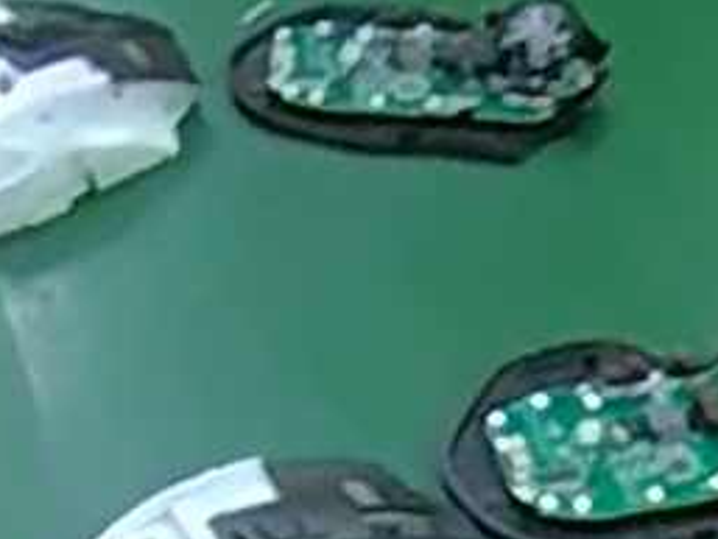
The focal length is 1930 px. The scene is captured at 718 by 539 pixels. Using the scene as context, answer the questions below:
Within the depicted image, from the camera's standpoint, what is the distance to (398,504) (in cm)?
46.1

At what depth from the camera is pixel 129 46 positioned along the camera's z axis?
596mm

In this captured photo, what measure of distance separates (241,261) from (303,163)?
41 millimetres

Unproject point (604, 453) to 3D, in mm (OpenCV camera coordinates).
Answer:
(63, 47, 492)

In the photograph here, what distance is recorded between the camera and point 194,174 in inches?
23.50

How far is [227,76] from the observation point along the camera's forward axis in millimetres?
614

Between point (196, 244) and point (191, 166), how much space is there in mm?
31

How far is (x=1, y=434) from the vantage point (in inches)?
20.90

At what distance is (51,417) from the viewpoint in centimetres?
53.6

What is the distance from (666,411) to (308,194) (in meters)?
0.143

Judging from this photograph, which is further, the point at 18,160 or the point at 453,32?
the point at 453,32

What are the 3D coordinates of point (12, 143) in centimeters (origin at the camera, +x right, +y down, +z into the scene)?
(-9.8, -3.6, 55.6)

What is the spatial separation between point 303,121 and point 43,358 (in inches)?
4.62

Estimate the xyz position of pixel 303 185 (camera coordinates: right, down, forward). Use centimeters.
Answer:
(-1.7, -2.6, 59.2)

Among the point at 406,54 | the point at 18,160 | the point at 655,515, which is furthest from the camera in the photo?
the point at 406,54

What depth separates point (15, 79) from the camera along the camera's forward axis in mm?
570

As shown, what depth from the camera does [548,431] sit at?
0.497 metres

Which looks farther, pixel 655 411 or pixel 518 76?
pixel 518 76

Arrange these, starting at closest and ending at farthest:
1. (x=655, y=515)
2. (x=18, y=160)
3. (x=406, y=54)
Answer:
(x=655, y=515) → (x=18, y=160) → (x=406, y=54)

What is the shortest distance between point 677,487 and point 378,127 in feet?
0.563

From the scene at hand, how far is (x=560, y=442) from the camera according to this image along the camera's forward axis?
0.495 metres

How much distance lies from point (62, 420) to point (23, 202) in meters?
0.069

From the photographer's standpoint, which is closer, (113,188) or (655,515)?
(655,515)
